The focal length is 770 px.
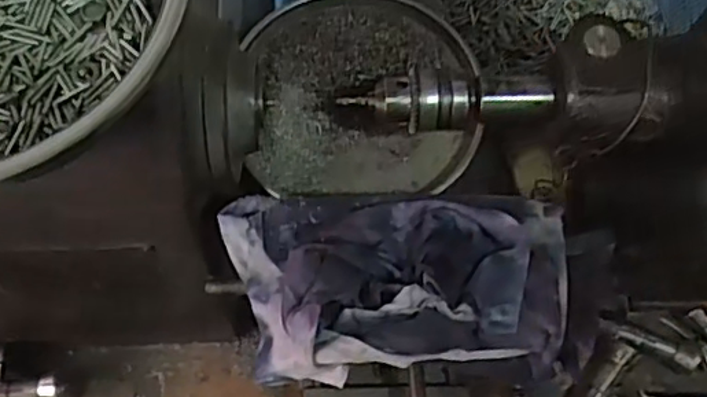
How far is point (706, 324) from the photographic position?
0.583 meters

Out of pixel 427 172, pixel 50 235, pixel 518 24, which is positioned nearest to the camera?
pixel 50 235

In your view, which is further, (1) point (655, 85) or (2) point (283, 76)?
(2) point (283, 76)

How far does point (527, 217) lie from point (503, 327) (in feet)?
0.190

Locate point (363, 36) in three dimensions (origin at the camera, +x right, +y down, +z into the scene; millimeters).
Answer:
(6, -96, 456)

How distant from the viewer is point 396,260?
0.359 meters

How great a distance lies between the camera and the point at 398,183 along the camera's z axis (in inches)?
17.58

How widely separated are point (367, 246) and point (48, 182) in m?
0.153

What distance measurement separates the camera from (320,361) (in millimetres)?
322

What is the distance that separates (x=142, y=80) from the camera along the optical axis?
279 mm

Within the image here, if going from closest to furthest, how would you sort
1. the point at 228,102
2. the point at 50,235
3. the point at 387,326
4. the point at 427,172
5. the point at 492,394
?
the point at 387,326, the point at 228,102, the point at 50,235, the point at 427,172, the point at 492,394

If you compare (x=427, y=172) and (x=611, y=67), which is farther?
(x=427, y=172)

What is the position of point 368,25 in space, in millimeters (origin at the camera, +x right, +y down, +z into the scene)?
(9, -106, 469)

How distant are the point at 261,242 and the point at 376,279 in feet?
0.204

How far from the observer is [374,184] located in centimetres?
44.6

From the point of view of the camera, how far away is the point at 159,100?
1.135ft

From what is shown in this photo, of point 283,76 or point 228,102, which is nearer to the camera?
point 228,102

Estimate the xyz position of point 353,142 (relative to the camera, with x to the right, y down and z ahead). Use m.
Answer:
(0.000, -0.033, 0.453)

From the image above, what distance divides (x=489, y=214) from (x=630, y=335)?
0.270m

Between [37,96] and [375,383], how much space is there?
0.216 metres

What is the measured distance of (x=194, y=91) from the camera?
1.154 feet

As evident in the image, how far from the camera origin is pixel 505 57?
619 millimetres

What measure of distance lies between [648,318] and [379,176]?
27.3 centimetres
